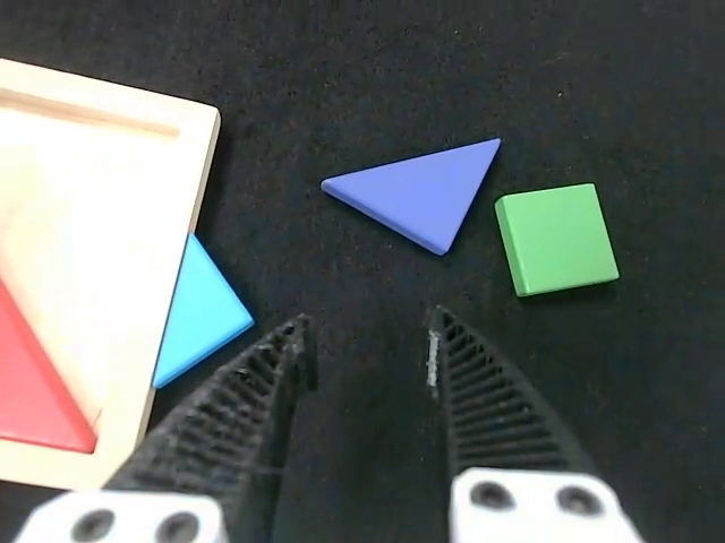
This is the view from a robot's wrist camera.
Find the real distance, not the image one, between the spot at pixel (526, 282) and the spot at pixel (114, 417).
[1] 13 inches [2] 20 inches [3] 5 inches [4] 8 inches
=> [3]
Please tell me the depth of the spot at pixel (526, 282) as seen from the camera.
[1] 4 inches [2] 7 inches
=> [2]
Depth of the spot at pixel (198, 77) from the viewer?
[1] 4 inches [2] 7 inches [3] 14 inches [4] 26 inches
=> [2]
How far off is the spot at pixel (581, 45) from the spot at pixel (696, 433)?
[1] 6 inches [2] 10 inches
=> [1]
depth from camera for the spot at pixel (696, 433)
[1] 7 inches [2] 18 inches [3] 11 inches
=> [1]
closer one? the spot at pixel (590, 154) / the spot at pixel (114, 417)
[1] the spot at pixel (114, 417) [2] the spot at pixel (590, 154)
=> [1]
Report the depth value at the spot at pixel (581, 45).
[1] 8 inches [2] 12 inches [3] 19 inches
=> [1]
